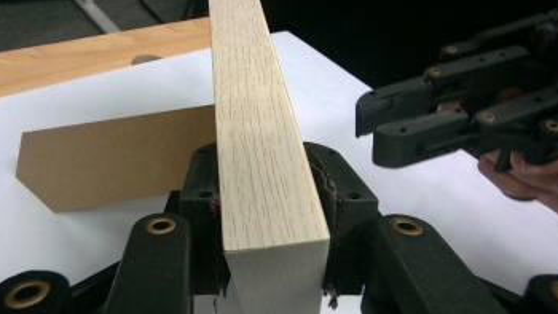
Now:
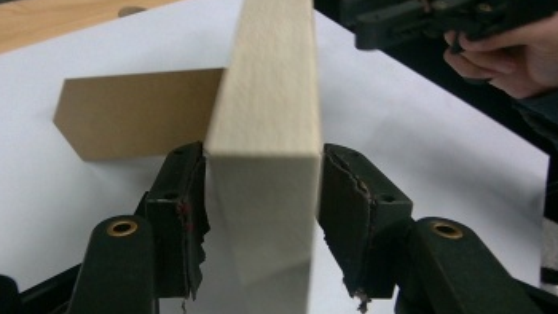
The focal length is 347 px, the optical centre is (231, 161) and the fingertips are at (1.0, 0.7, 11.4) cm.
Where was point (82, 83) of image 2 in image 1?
[41, 135]
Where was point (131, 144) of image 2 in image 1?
[104, 192]
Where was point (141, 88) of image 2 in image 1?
[106, 135]
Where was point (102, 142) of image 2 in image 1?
[72, 193]
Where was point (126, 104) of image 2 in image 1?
[93, 152]
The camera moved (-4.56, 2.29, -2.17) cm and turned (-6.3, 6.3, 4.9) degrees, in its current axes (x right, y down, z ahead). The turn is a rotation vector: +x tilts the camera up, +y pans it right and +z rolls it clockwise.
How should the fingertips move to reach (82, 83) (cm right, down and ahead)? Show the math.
Match in image 1: (41, 135)
Lens distortion: small
Corrected for the turn = (41, 135) rotated by (6.3, -6.3, -4.9) degrees = (-18, 112)
Shift in x = -18 - 82 = -100 px
Pixels from centre = -18 - 231 = -249 px
Depth = (focal length · move right - pixels from centre · move ahead) / shift = (347 · (-4.56) - (-249) · (-2.17)) / (-100) = (-1582.32 - 540.33) / (-100) = -2122.65 / (-100) = 21.2 cm
Right of the camera = (x - centre x) · depth / focal length = (82 - 231) · 21.2 / 347 = -9.1 cm
Down from the camera = (y - centre y) · depth / focal length = (83 - 161) · 21.2 / 347 = -4.8 cm
From the fingertips = (right, down, depth) - fingertips = (-9.1, -4.8, 21.2) - (1.0, 0.7, 11.4) = (-10.1, -5.5, 9.8) cm
Between the fingers? no
